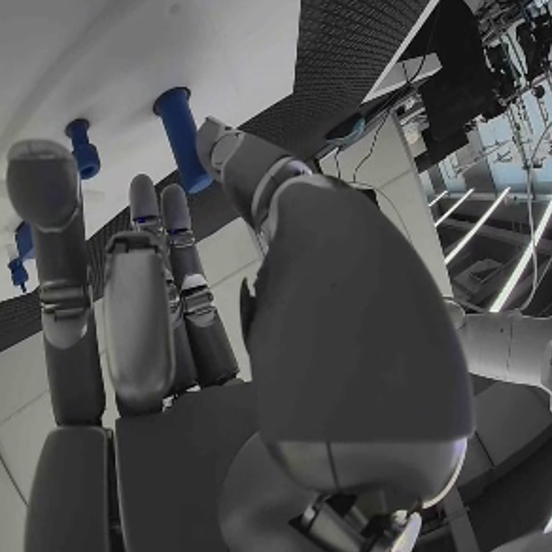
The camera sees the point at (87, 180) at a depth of 0.133 metres.
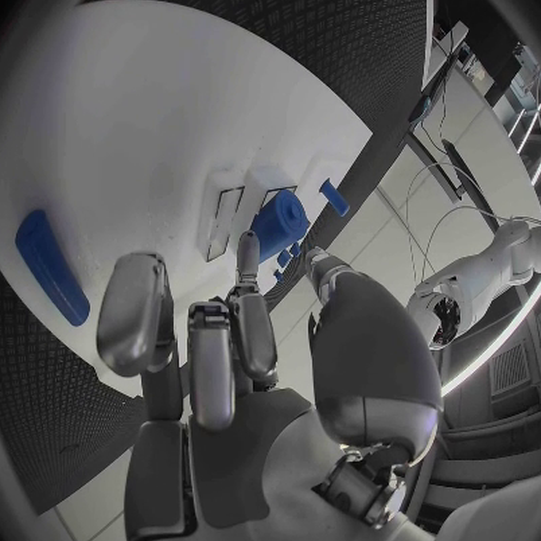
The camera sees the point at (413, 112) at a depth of 0.360 metres.
